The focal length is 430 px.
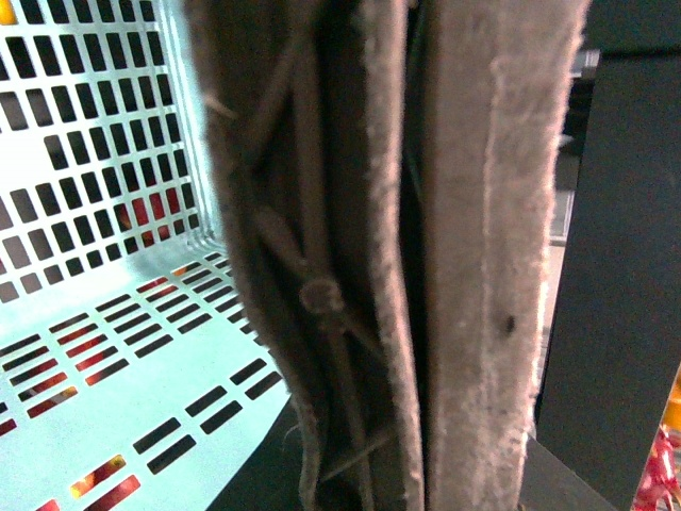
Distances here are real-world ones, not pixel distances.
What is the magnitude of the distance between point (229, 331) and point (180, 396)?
0.178 ft

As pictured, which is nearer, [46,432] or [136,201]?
[46,432]

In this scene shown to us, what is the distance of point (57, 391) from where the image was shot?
0.247 meters

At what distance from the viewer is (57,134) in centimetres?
27.2

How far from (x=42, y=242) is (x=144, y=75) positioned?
0.444 feet

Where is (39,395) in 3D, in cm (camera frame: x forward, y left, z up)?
(24.4, 17.4, -7.8)

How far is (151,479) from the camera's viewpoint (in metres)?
0.203

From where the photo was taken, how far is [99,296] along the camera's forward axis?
324 millimetres

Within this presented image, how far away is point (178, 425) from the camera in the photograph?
227mm

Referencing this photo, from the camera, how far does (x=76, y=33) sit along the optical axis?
26.0 cm

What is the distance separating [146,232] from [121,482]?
0.200 meters

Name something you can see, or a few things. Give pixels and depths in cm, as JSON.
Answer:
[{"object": "basket", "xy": [96, 351], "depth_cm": 27.2}]

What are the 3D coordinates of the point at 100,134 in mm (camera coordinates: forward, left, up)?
(291, 166, 88)

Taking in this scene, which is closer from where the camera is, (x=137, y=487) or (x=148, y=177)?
(x=137, y=487)

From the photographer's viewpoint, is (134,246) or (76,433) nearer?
(76,433)

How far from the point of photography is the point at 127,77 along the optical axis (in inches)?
11.39

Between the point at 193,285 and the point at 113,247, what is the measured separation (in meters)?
0.069

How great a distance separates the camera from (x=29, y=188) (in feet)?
0.888
